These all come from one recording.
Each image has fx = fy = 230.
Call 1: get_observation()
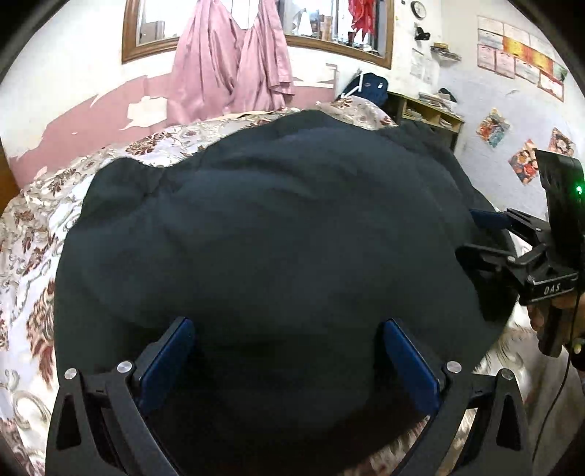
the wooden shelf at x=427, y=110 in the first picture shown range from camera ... 115.2 cm
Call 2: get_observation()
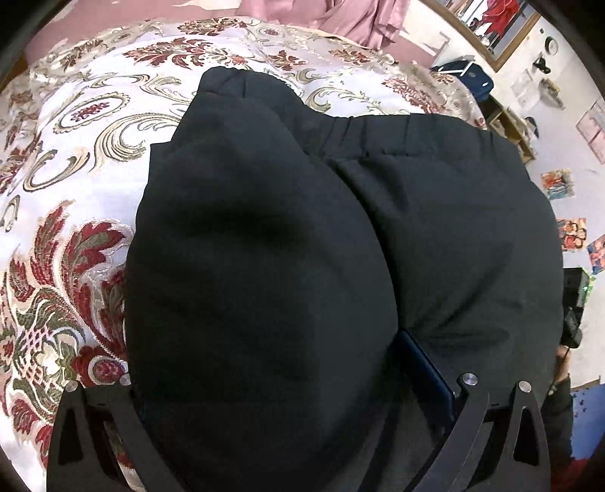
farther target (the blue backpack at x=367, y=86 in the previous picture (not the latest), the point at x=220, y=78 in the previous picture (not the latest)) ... the blue backpack at x=367, y=86 in the previous picture (not the latest)
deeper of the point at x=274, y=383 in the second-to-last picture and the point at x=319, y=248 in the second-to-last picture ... the point at x=319, y=248 in the second-to-last picture
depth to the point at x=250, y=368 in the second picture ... 7.0 cm
